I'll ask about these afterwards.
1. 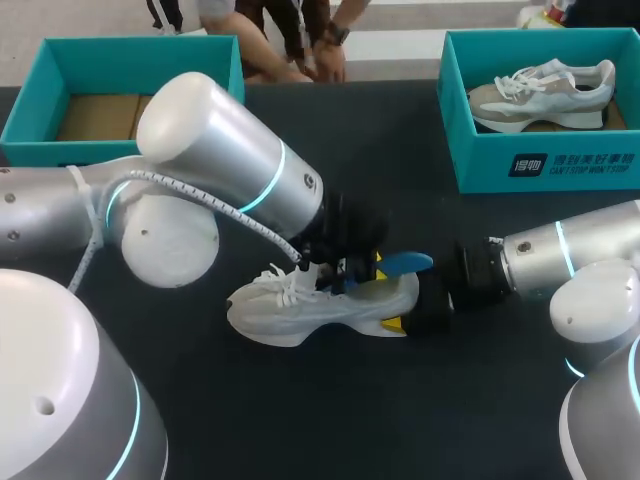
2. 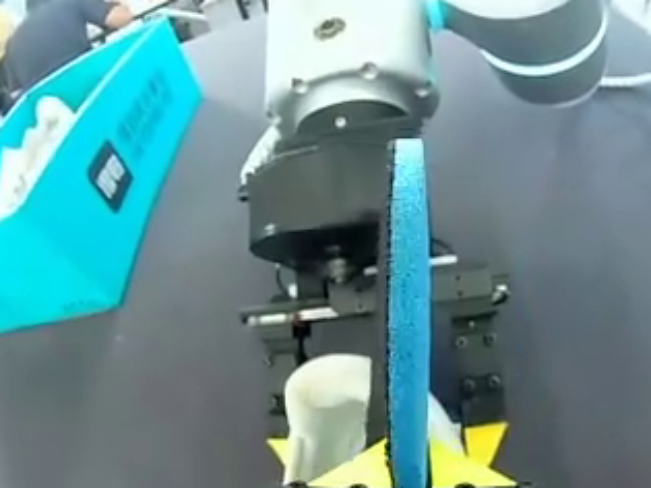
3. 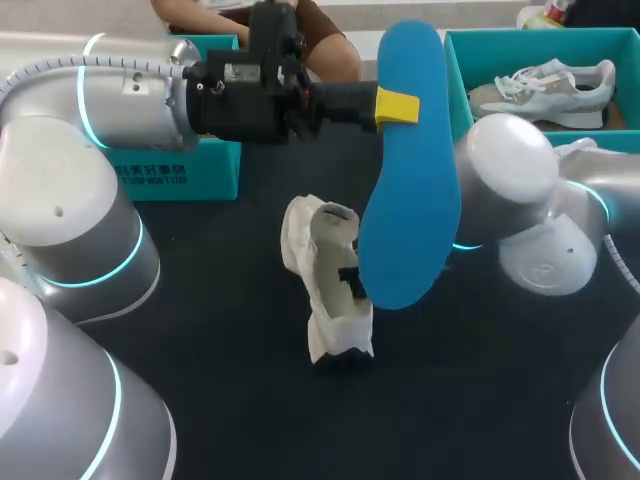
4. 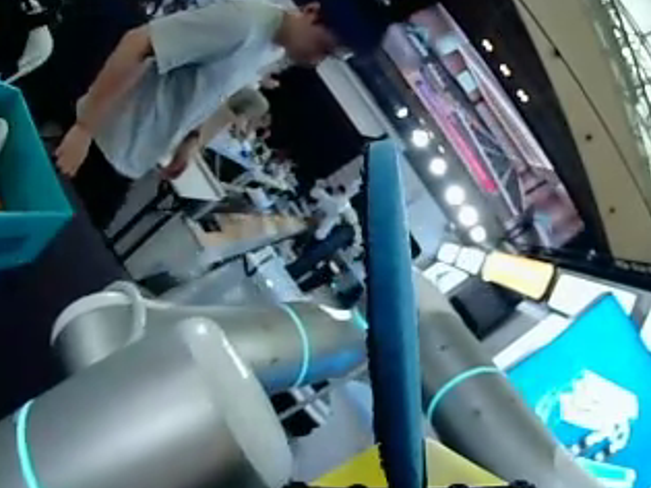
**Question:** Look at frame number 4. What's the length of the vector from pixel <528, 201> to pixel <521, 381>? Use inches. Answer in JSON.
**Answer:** {"estimate_in": 223.7}

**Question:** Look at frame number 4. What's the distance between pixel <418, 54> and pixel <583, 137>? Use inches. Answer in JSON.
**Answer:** {"estimate_in": 114.5}

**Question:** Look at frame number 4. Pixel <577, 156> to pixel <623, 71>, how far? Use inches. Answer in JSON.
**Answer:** {"estimate_in": 59.0}

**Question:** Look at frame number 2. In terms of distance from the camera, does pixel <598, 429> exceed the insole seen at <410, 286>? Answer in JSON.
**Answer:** {"estimate": true}

